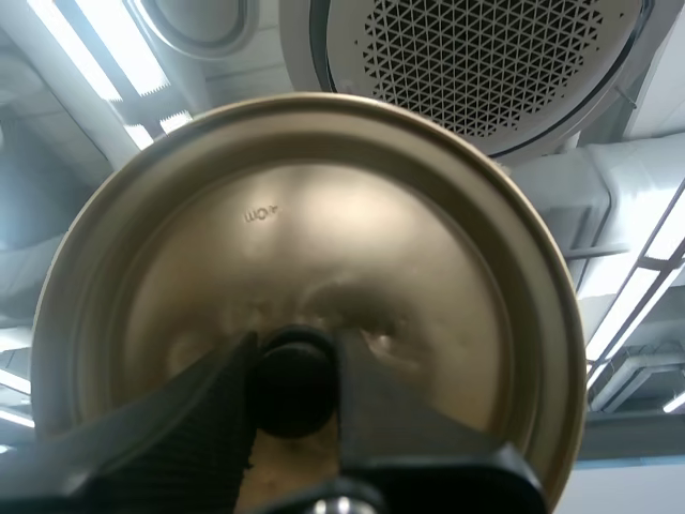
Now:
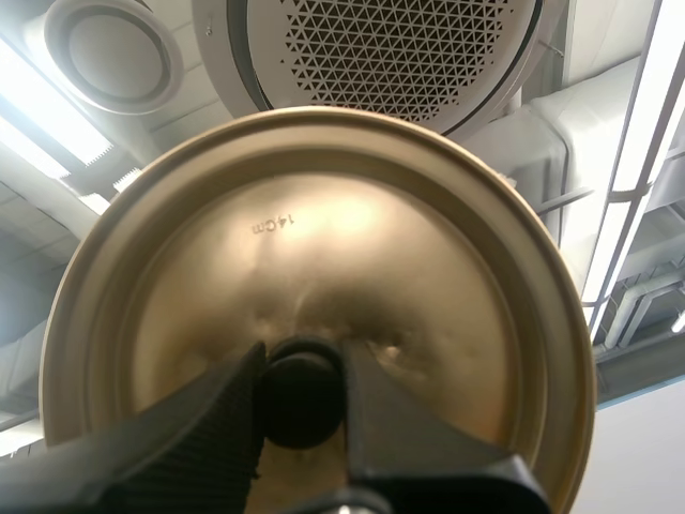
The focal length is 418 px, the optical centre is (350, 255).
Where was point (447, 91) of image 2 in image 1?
[510, 114]
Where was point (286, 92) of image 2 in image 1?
[351, 74]
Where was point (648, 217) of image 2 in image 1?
[671, 292]
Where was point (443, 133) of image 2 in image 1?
[491, 154]
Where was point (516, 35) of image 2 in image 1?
[594, 75]
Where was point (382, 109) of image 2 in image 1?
[440, 115]
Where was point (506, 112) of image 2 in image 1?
[559, 151]
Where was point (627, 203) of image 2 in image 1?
[656, 272]
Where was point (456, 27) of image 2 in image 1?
[537, 51]
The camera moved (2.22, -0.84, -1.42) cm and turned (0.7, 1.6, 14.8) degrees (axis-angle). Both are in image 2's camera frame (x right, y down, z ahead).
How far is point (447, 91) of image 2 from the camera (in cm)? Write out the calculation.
Same point in image 1: (510, 114)
Lens distortion: small
Corrected for the turn = (510, 114) rotated by (-0.7, -1.6, -14.8) degrees = (456, 87)
Parallax in x = 456 - 447 = 9 px, too small to triangulate
Estimated depth ≈ 126.1 cm
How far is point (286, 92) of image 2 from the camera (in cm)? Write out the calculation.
Same point in image 1: (351, 74)
Lens distortion: small
Corrected for the turn = (351, 74) rotated by (-0.7, -1.6, -14.8) degrees = (294, 87)
Parallax in x = 294 - 286 = 8 px, too small to triangulate
Estimated depth ≈ 107.8 cm
